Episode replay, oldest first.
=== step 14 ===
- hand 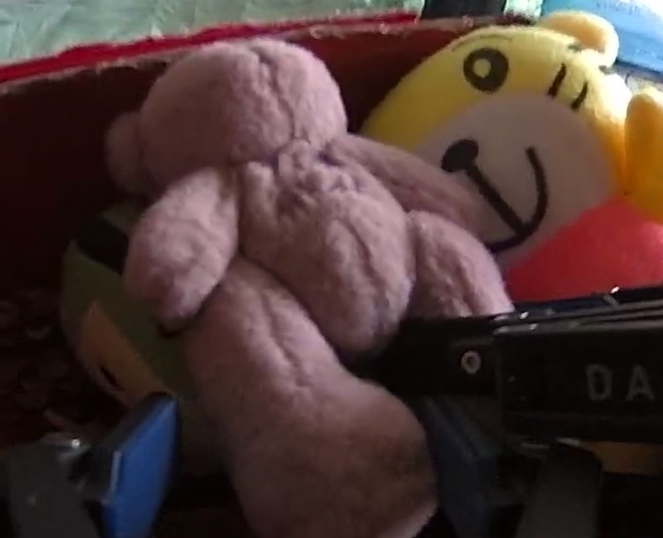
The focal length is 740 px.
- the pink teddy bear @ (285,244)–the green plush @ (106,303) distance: 0.055 metres
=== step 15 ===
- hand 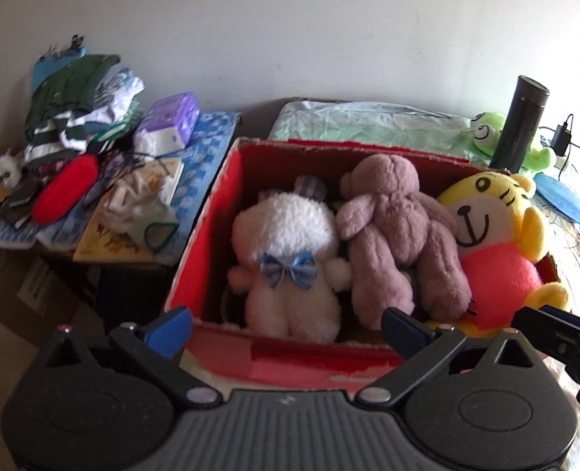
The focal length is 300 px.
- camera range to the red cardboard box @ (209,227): 0.226 metres
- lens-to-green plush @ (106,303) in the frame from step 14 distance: 0.198 metres
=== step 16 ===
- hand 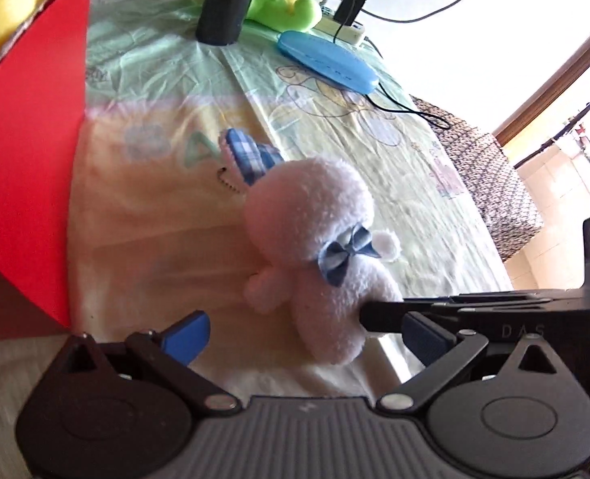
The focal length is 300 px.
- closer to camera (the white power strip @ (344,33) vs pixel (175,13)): pixel (175,13)
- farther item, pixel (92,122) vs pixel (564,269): pixel (564,269)
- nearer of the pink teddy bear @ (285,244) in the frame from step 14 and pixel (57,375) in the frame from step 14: the pink teddy bear @ (285,244) in the frame from step 14
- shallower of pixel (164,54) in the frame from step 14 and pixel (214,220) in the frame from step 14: pixel (214,220) in the frame from step 14
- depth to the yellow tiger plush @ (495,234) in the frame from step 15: 0.204 metres
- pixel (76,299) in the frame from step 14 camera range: 0.205 metres
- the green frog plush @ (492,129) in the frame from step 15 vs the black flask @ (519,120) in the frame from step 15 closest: the black flask
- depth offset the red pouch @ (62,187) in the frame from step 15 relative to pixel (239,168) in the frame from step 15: 0.114 metres
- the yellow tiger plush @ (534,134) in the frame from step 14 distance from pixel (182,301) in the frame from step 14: 0.127 metres
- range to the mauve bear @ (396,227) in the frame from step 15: 0.209 metres
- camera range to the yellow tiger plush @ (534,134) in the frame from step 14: 0.231 metres
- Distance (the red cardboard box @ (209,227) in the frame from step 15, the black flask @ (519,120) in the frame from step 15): 0.491 metres
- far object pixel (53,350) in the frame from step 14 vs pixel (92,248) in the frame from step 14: pixel (53,350) in the frame from step 14
